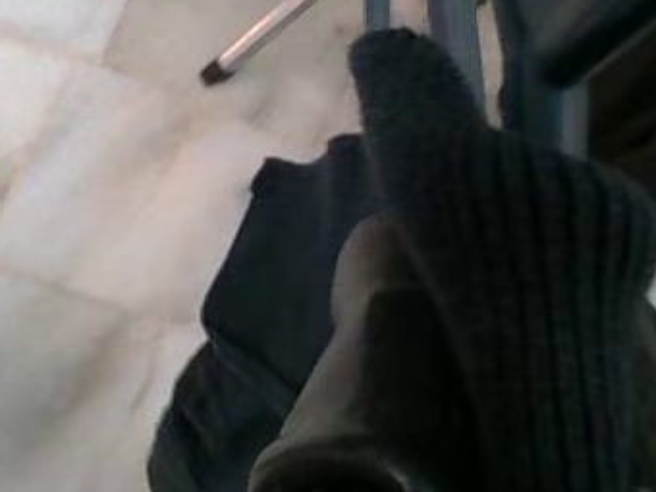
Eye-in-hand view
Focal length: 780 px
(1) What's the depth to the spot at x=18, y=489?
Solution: 0.786 meters
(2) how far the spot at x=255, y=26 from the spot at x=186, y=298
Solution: 0.366 meters
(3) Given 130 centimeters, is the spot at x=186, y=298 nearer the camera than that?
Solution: yes
